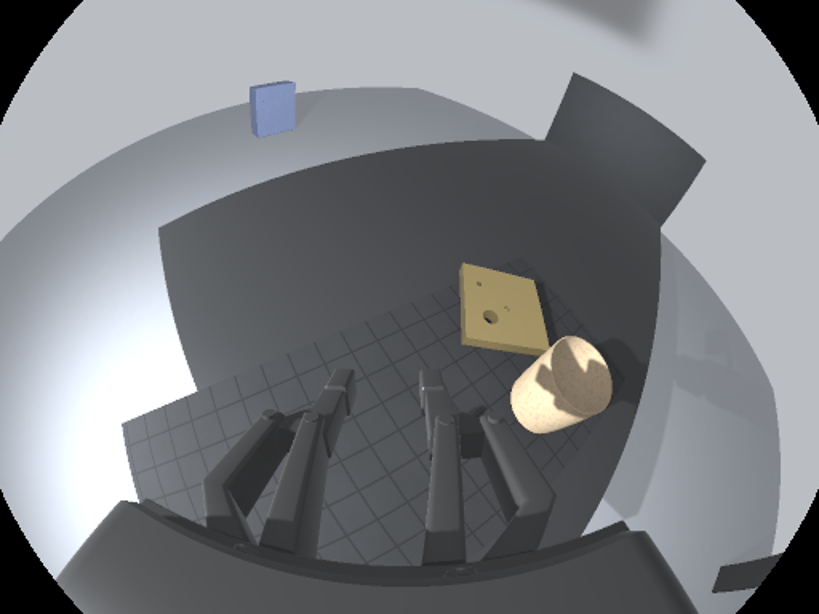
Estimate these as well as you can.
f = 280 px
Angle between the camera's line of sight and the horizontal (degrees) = 52
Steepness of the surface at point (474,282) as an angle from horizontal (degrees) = 1
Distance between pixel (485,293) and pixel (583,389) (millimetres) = 162
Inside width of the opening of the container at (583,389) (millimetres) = 76
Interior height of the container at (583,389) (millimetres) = 71
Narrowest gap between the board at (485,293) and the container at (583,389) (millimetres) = 22
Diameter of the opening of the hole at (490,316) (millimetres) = 20
